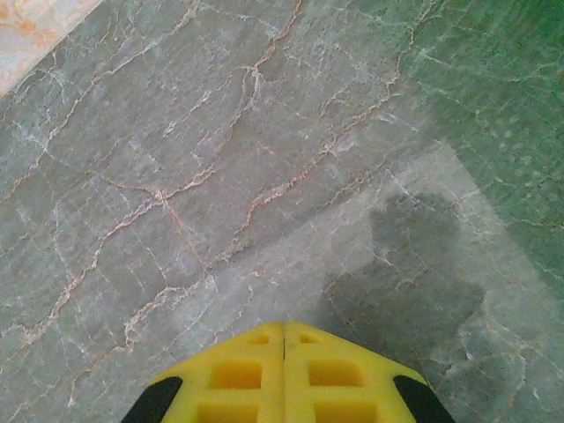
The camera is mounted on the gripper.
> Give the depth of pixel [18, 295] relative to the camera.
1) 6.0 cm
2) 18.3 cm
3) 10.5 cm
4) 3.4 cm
2)
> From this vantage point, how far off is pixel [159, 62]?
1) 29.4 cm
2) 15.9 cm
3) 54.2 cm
2)
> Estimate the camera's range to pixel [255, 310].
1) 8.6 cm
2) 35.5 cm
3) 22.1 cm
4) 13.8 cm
4)
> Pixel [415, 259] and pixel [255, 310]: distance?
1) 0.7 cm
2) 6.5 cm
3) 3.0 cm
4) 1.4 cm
2)
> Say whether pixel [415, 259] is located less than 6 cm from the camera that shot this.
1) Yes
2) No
2)
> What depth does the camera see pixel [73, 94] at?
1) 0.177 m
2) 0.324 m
1)
